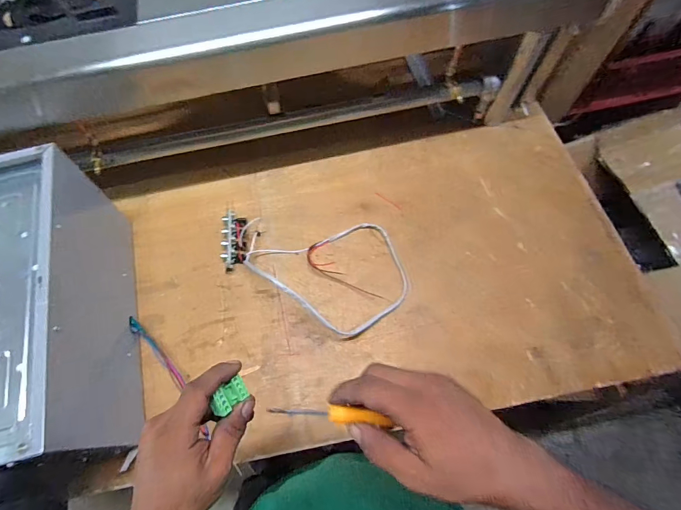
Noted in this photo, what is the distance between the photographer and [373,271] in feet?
2.162

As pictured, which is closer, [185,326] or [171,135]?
[185,326]

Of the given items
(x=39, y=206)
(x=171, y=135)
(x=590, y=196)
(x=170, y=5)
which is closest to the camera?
(x=39, y=206)

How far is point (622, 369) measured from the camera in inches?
23.69

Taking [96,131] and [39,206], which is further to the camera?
[96,131]

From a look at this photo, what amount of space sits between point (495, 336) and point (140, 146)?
0.687 metres

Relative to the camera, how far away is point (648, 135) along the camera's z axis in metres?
1.008

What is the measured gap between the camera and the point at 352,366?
1.883ft

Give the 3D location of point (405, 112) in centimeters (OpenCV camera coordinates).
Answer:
(13.3, -30.3, 82.0)

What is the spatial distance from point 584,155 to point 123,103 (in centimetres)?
112.3

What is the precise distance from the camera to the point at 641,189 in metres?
1.037

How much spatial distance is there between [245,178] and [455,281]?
0.439 metres

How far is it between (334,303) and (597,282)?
17.35 inches

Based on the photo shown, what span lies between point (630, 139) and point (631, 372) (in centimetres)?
68.9

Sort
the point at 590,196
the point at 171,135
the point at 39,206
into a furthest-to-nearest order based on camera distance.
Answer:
the point at 590,196 → the point at 171,135 → the point at 39,206

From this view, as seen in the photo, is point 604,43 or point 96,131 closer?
point 96,131

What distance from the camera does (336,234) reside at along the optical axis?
0.688 metres

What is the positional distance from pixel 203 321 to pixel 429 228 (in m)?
0.436

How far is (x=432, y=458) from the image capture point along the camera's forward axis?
0.820ft

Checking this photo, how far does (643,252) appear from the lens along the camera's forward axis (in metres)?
1.058

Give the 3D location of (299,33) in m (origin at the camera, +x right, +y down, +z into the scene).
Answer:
(-0.061, -0.314, 0.535)

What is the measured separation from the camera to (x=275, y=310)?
2.048 ft

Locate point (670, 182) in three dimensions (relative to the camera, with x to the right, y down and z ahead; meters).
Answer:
(0.821, -0.180, 1.025)
